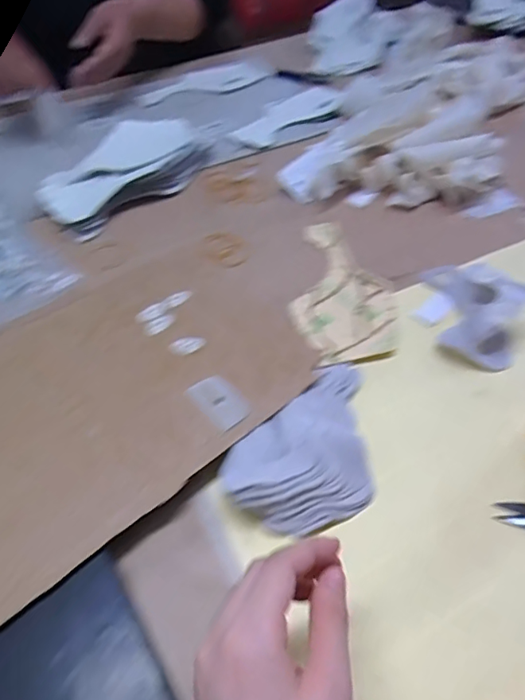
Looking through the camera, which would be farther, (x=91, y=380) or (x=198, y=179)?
(x=198, y=179)

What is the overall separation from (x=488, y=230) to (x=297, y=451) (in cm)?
37.2

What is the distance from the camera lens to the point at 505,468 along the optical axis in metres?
0.376

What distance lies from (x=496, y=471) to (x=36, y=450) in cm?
34.4

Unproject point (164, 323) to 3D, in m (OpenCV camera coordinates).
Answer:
(-0.090, -0.025, 0.465)

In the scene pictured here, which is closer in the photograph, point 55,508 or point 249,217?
point 55,508

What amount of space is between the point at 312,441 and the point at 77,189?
17.31 inches

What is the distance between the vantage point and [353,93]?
29.42 inches

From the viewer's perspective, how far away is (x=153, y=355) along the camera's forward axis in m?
0.439

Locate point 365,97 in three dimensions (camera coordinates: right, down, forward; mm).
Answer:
(151, -371, 742)

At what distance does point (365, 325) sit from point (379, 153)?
0.803ft

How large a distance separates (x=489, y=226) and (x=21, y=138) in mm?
634

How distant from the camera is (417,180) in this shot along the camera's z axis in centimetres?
57.9

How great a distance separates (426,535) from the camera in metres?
0.355

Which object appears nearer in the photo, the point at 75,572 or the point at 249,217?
the point at 75,572

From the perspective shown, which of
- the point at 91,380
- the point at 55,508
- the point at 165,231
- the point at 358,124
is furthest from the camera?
the point at 358,124

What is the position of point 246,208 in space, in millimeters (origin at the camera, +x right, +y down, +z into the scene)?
(-19, -168, 598)

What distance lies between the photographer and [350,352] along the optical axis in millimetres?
447

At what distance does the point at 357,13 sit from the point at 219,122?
1.181 feet

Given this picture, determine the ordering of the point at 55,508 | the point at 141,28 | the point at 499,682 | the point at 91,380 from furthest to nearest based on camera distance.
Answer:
the point at 141,28
the point at 91,380
the point at 55,508
the point at 499,682

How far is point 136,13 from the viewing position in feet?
2.415

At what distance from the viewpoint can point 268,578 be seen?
0.771ft

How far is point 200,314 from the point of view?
0.472 m
